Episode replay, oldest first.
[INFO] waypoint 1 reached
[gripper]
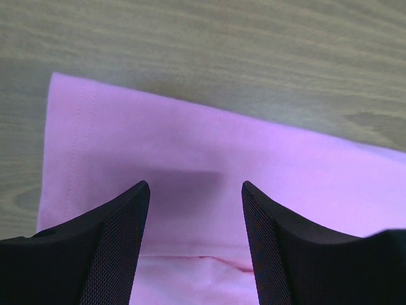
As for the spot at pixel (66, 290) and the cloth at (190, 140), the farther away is the cloth at (190, 140).
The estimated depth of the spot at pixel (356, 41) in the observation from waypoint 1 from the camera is 18.2 cm.
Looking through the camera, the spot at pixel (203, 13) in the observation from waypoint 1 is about 15.4 cm away.
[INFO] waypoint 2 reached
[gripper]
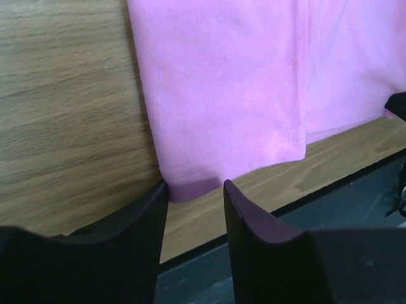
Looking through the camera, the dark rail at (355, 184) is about 26.0 cm away.
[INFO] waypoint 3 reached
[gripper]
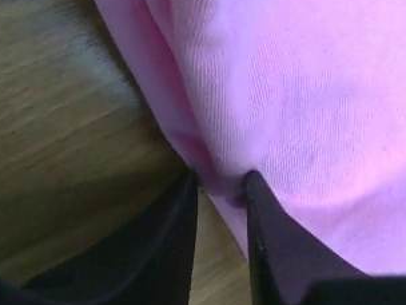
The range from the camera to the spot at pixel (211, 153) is 13.5 cm.
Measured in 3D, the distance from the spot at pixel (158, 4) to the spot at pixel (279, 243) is 5.7 cm.
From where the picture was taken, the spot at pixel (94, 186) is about 13.9 cm away.
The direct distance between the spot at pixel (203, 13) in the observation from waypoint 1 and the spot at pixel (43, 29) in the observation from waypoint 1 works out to 9.2 cm.
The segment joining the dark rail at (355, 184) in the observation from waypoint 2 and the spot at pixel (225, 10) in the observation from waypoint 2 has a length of 22.7 cm.
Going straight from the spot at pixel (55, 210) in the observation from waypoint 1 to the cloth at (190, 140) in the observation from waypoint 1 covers 9.2 cm.
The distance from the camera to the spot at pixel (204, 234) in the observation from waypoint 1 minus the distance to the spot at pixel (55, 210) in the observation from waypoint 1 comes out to 2.4 cm.
